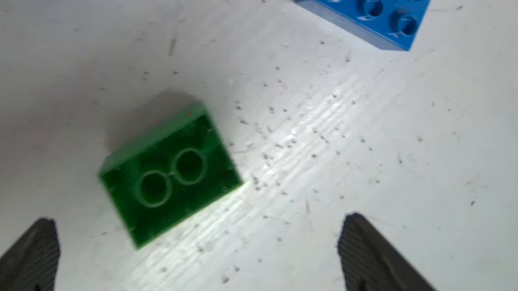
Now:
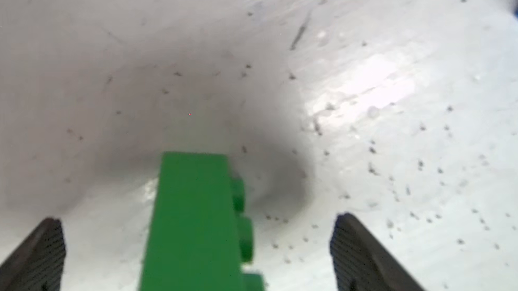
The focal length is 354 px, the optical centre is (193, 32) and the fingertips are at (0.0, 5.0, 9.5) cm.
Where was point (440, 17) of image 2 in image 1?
[254, 14]
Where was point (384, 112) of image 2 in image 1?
[238, 80]
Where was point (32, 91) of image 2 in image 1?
[7, 125]
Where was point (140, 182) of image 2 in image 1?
[93, 174]
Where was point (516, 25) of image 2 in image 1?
[298, 8]
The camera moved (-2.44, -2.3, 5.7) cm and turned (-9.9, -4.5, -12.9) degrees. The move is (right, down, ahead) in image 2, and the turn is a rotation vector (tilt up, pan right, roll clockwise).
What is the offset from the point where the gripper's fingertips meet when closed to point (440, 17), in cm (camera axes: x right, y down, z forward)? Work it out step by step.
Match in image 1: (254, 14)
Lens distortion: small
Without the rotation = (254, 14) rotated by (9.9, 4.5, 12.9) degrees = (294, -31)
Disparity in x = 294 - 440 = -146 px
Pixels from centre = 294 - 193 = 101 px
Depth = (focal length * move right - pixels from centre * move ahead) / disparity = (354 * (-2.44) - 101 * 5.7) / (-146) = (-863.76 - 575.7) / (-146) = -1439.46 / (-146) = 9.9 cm
Right of the camera = (x - centre x) * depth / focal length = (440 - 193) * 9.9 / 354 = 6.9 cm
Down from the camera = (y - centre y) * depth / focal length = (17 - 32) * 9.9 / 354 = -0.4 cm
From the fingertips = (right, down, depth) - fingertips = (6.9, -0.4, 9.9) - (0.0, 5.0, 9.5) = (6.9, -5.4, 0.4) cm
Is that point where the fingertips would close? no
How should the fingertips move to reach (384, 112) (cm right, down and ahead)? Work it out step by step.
Match in image 1: (238, 80)
Lens distortion: small
Without the rotation = (238, 80) rotated by (9.9, 4.5, 12.9) degrees = (261, 31)
Disparity in x = 261 - 384 = -123 px
Pixels from centre = 261 - 193 = 68 px
Depth = (focal length * move right - pixels from centre * move ahead) / disparity = (354 * (-2.44) - 68 * 5.7) / (-123) = (-863.76 - 387.6) / (-123) = -1251.36 / (-123) = 10.2 cm
Right of the camera = (x - centre x) * depth / focal length = (384 - 193) * 10.2 / 354 = 5.5 cm
Down from the camera = (y - centre y) * depth / focal length = (112 - 32) * 10.2 / 354 = 2.3 cm
From the fingertips = (right, down, depth) - fingertips = (5.5, 2.3, 10.2) - (0.0, 5.0, 9.5) = (5.5, -2.7, 0.7) cm
Is that point where the fingertips would close? no
